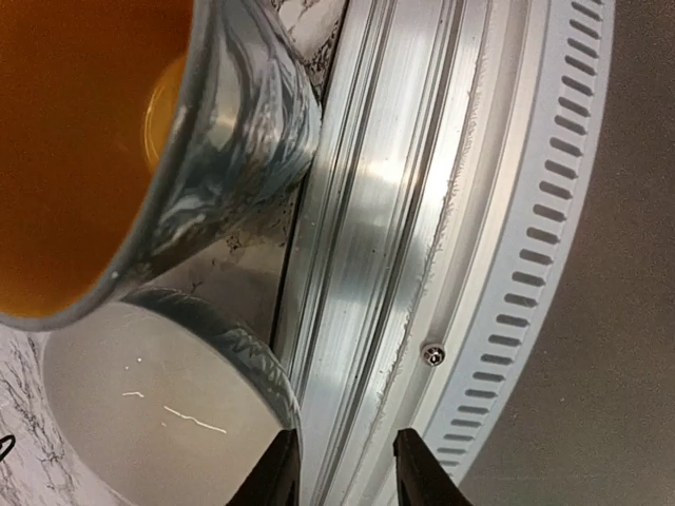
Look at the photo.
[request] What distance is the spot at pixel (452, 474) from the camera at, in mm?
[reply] 185 millimetres
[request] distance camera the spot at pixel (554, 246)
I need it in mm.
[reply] 147 millimetres
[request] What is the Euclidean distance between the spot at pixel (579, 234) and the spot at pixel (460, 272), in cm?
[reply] 6.4 centimetres
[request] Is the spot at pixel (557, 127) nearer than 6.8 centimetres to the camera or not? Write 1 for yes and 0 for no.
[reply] 0
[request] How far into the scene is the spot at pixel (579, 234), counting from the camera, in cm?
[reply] 14.5 centimetres
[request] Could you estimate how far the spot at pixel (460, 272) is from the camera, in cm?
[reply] 15.3 centimetres
